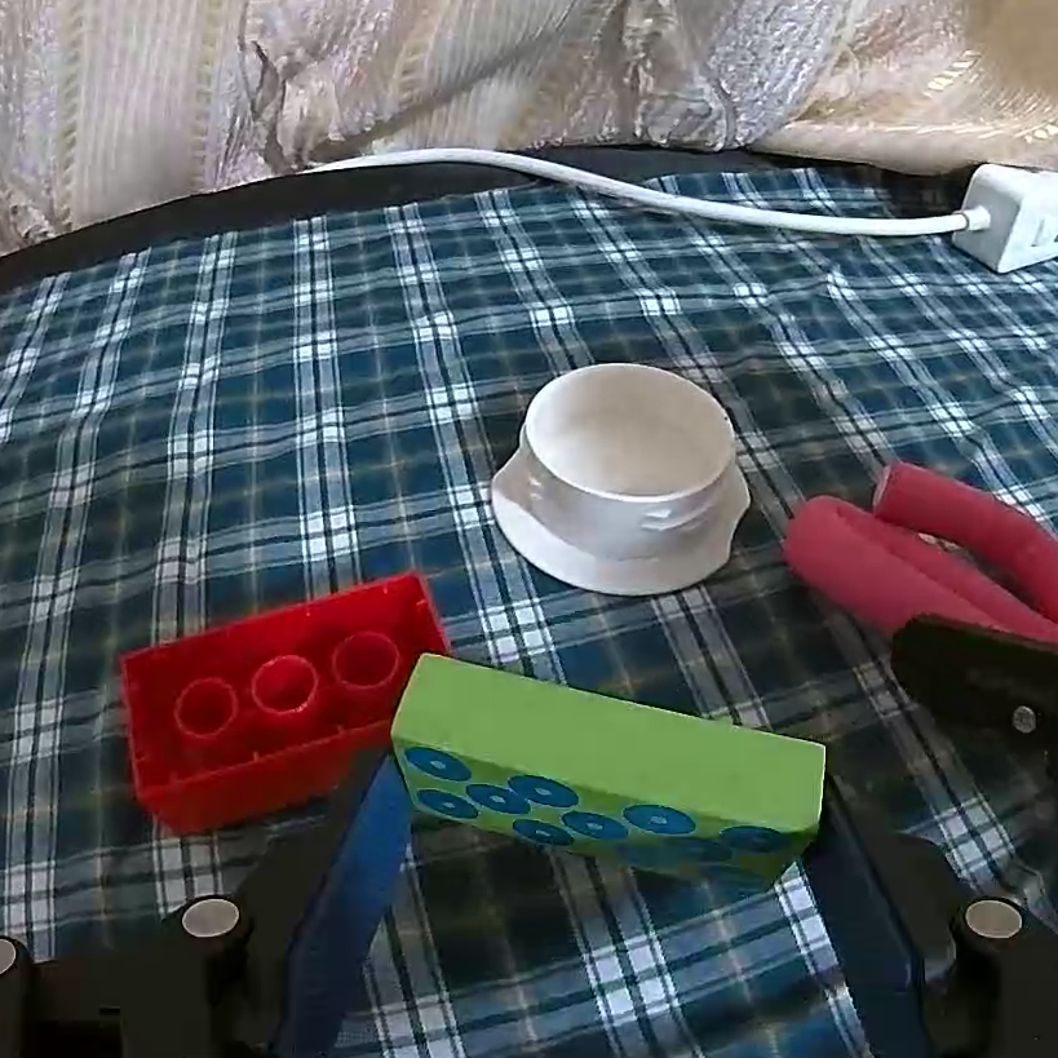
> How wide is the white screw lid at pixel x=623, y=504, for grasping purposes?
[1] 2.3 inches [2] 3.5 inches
[1] 2.3 inches
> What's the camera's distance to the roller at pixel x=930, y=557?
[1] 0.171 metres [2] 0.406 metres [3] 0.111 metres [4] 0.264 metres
[1] 0.171 metres
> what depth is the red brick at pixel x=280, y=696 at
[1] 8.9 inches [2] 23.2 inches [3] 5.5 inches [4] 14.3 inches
[3] 5.5 inches
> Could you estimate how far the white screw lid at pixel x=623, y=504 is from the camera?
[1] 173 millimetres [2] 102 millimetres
[1] 173 millimetres
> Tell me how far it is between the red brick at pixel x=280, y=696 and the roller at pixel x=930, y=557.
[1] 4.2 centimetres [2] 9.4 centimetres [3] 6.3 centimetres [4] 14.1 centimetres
[4] 14.1 centimetres
